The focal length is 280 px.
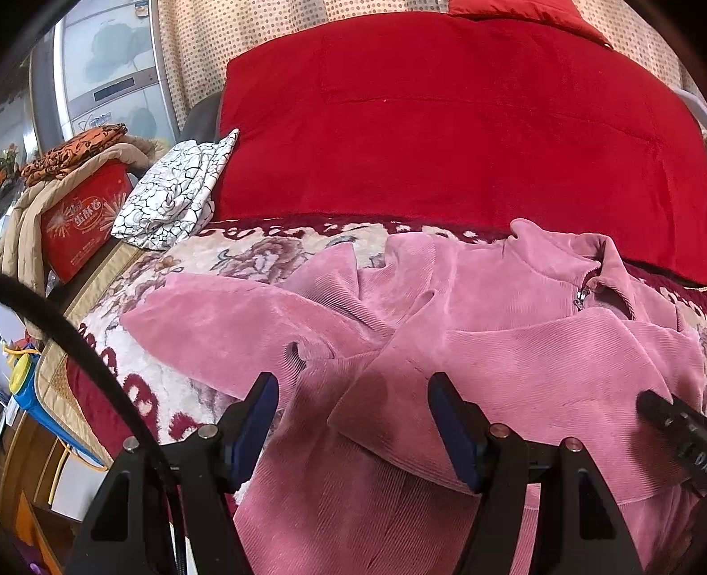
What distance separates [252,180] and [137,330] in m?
0.409

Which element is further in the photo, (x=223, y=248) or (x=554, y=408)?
(x=223, y=248)

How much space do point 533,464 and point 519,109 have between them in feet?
1.779

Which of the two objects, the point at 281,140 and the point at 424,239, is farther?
the point at 281,140

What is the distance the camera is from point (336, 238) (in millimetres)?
362

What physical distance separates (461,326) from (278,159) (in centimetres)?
50.1

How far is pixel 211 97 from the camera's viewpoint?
73.9cm

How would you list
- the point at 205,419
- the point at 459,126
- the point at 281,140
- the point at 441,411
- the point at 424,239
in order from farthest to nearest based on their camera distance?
the point at 281,140 > the point at 459,126 > the point at 424,239 > the point at 205,419 > the point at 441,411

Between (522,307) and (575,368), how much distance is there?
78mm

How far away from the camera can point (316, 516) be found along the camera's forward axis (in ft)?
0.363

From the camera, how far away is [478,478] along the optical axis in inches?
2.26

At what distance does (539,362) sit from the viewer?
0.545ft

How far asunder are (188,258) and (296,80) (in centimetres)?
46.9

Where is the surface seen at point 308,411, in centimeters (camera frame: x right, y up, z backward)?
(-2.6, -7.1, -14.5)

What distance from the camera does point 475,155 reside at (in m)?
0.395

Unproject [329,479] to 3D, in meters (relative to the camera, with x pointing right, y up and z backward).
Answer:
(-0.013, -0.105, -0.124)

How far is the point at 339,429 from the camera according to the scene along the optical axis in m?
0.132

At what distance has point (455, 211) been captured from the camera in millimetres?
415

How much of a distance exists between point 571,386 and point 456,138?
42.3 centimetres

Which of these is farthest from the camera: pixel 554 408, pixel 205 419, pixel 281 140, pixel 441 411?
pixel 281 140

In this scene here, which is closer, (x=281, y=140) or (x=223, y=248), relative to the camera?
(x=223, y=248)

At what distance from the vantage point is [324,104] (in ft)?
1.579

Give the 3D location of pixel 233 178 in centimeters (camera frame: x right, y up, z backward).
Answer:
(-28.1, 26.1, -56.5)
